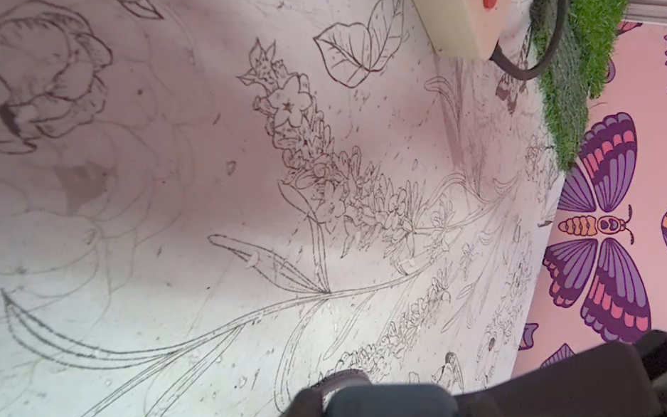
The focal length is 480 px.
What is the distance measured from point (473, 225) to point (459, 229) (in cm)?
3.1

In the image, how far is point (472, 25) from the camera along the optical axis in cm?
21.7

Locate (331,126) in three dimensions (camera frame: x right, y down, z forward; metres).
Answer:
(0.000, -0.033, 0.199)

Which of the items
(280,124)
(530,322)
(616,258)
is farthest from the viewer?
(530,322)

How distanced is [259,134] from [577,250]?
64.8 cm

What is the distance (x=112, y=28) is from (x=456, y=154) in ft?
0.776

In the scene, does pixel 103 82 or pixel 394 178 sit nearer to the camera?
pixel 103 82

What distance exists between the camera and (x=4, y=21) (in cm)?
10.5

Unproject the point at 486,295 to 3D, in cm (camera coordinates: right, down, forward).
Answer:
(15.0, 7.7, 45.9)

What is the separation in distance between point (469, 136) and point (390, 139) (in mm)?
110

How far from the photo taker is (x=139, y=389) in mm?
161

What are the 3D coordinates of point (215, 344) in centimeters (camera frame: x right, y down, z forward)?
(-4.0, 4.3, 18.1)

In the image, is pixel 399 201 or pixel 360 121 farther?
pixel 399 201

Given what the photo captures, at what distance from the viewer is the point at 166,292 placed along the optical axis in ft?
0.518

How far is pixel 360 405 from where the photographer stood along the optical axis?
0.095 meters

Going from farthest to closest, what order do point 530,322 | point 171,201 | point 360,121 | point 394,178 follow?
point 530,322, point 394,178, point 360,121, point 171,201

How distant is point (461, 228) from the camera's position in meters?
0.354

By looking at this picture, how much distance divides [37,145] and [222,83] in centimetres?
5.1

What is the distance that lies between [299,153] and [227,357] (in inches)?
2.93

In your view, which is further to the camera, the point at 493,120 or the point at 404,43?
the point at 493,120

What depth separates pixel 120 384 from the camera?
0.509 feet

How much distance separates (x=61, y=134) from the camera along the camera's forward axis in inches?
4.75

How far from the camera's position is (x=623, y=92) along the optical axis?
27.12 inches
